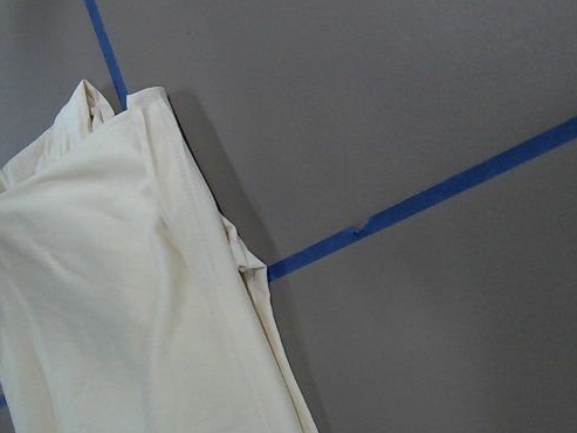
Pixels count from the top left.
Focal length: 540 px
how far away is pixel (389, 180) from pixel (67, 89)
(in centimeters)
roughly 30 cm
Measure the straight-line distance from pixel (11, 410) to pixel (382, 39). (in centimeters)
That's roughly 43 cm.
how far is it pixel (86, 289) to pixel (503, 64)
(in centimeters)
My estimate is 34 cm.
I'm checking: pixel (11, 410) further than 100 cm from the camera?
nope
What's the camera's distance to pixel (67, 89) (centimeters)?
That's 46 cm.
How far away from the viewer does pixel (503, 64) sit (centimeters)?
I'd estimate 30 cm.
